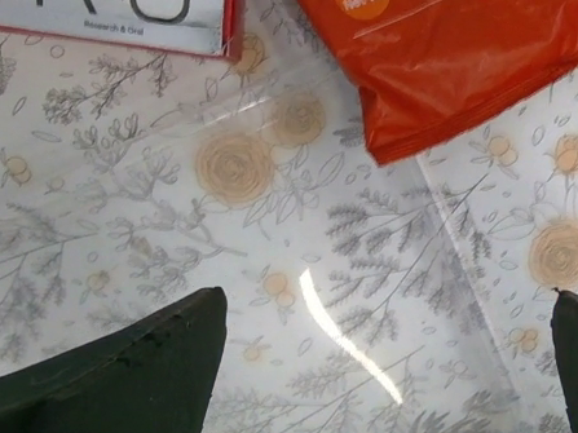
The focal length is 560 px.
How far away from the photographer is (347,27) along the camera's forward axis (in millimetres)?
243

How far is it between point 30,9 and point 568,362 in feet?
0.793

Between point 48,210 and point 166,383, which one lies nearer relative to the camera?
point 166,383

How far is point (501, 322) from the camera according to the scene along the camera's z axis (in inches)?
11.56

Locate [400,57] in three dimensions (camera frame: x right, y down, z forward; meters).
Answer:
(0.050, -0.071, 0.245)

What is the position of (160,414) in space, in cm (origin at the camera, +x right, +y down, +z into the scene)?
(-2.4, 3.9, 11.4)

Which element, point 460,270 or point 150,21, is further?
point 460,270

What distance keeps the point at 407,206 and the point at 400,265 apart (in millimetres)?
33

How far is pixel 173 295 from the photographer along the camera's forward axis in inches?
12.26

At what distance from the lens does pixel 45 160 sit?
0.305 meters

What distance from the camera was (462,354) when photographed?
0.300 metres

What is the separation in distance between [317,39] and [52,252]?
176 mm

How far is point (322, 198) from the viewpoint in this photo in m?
0.292

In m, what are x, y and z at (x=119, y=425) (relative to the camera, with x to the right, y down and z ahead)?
(-0.028, 0.035, 0.099)

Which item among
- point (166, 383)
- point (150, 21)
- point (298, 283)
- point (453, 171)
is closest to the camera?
point (166, 383)

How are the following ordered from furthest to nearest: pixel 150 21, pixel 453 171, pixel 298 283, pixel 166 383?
pixel 298 283 → pixel 453 171 → pixel 150 21 → pixel 166 383

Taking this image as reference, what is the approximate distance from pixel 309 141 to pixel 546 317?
16.2cm

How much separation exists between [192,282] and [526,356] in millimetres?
190

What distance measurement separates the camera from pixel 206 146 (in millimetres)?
294

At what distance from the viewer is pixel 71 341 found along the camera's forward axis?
32.3cm

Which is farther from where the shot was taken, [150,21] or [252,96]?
[252,96]

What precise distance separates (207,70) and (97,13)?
57 millimetres

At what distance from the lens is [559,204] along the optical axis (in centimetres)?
27.7
